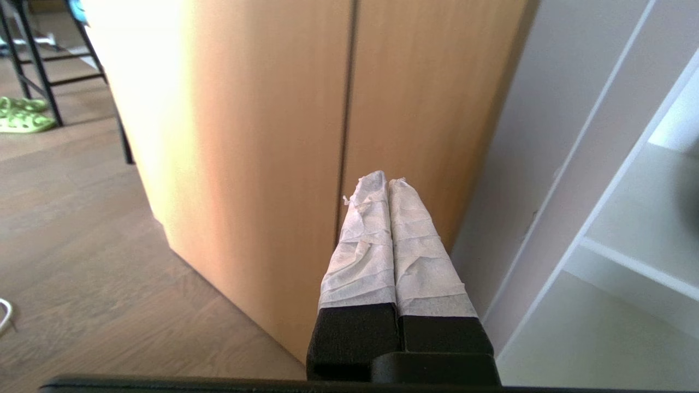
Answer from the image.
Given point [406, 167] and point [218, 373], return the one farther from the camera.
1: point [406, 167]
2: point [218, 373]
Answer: 2
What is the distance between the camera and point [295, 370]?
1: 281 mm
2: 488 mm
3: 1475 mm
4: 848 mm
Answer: 4
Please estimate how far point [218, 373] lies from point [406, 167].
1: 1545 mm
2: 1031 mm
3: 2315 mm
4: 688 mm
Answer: 4
